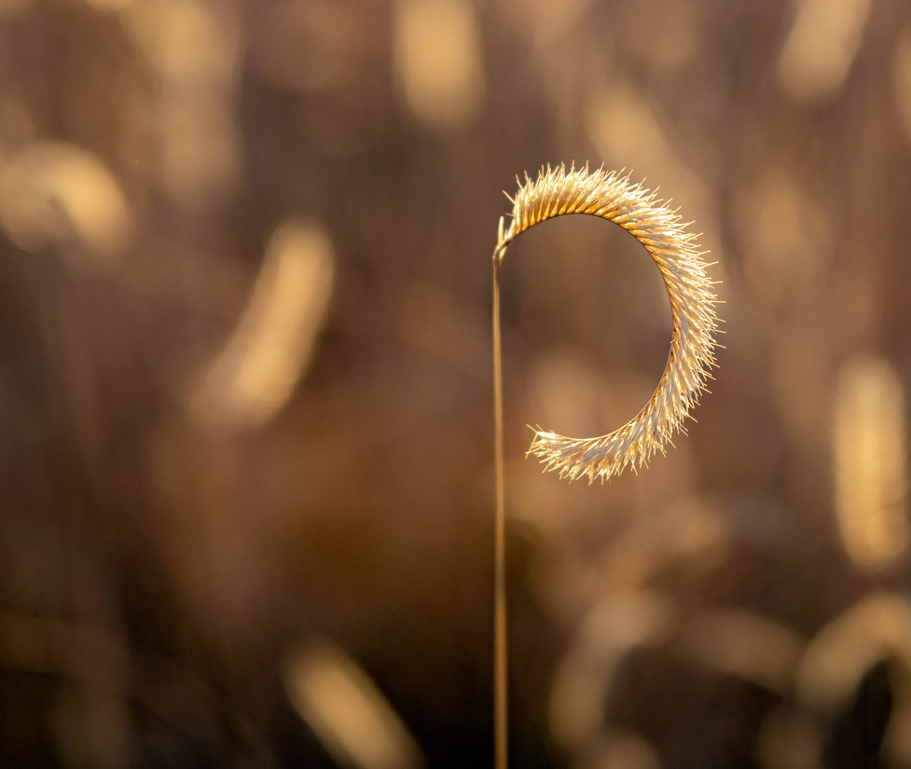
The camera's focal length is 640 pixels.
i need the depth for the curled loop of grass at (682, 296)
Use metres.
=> 0.050 metres
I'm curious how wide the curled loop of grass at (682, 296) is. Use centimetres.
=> 1.8 centimetres
